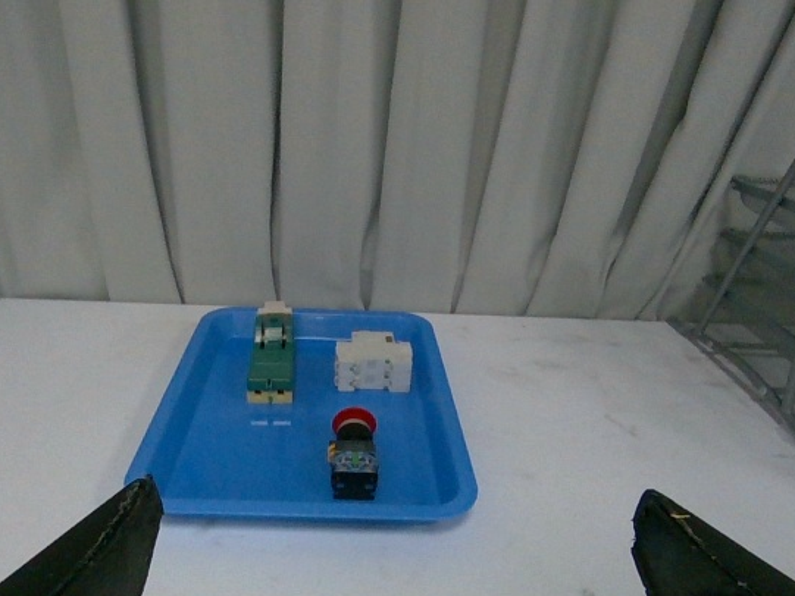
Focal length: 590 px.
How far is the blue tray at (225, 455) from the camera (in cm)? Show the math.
Actual size ~ 26.2 cm
Opposite edges: (156, 411), (457, 418)
Size in pixels = sqrt((457 - 156)**2 + (418 - 411)**2) = 301 px
Distance = focal length * actual size / size in pixels = 590 * 26.2 / 301 = 51.4 cm
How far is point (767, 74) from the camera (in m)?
0.579
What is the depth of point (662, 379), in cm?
63.8
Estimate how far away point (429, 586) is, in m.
0.398
